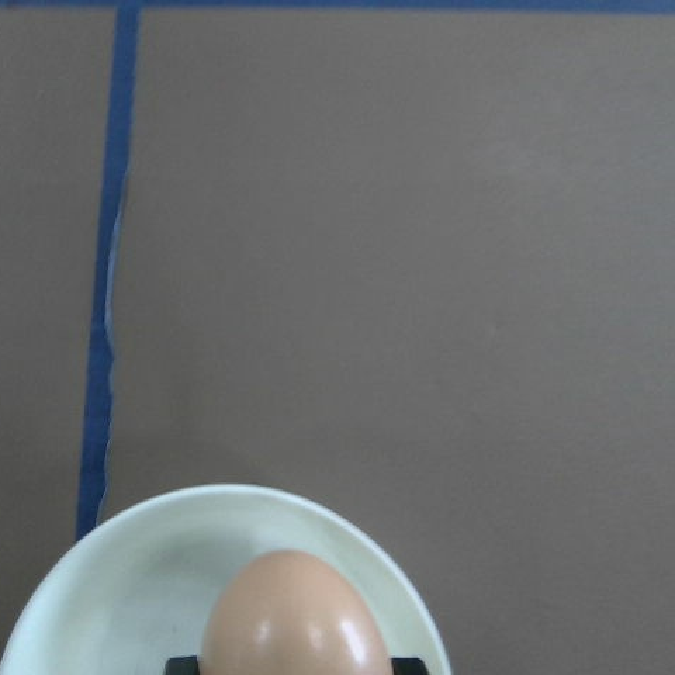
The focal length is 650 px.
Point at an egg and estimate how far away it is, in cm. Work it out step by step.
Location: (287, 618)
Edge pixels: (211, 612), (370, 612)
Apparent size = 370 - 211 = 159 px
Real size ≈ 3.9 cm
Distance from the camera = focal length × real size / apparent size = 650 × 3.9 / 159 = 15.9 cm
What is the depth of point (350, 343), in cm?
23.7
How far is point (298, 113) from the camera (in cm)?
25.7
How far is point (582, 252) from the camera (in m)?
0.24
